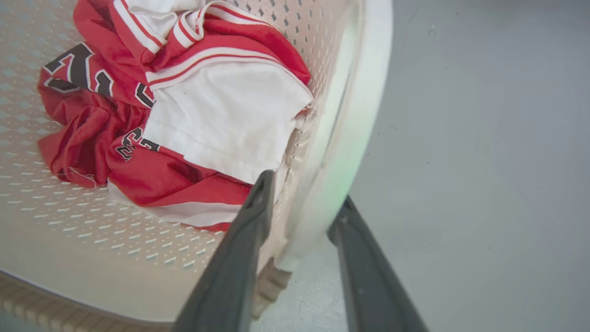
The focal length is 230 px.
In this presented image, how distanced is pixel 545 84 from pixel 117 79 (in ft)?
1.49

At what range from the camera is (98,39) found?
0.712 ft

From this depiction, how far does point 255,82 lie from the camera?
20.4 centimetres

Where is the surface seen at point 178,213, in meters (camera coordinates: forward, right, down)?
(0.224, -0.115, 0.050)

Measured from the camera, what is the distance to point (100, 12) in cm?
22.1

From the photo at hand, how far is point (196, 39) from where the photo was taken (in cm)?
20.4

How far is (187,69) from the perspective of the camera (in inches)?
8.13

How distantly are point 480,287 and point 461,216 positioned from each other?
0.284ft

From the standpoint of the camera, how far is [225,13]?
0.698ft

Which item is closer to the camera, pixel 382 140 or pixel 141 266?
pixel 141 266

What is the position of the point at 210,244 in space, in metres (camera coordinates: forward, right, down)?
(0.214, -0.078, 0.077)

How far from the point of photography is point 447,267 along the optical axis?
24.6cm

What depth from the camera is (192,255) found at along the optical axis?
19.6 cm

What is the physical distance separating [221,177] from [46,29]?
24.8 cm

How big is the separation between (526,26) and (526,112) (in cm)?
9.6

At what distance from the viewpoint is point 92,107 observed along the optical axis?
0.23 m

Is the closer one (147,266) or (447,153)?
(147,266)

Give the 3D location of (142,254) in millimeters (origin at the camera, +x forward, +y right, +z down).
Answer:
(180, -122, 74)

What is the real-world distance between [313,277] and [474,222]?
0.18 metres

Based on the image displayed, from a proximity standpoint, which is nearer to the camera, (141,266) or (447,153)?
(141,266)

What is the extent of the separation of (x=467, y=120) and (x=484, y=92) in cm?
3.5
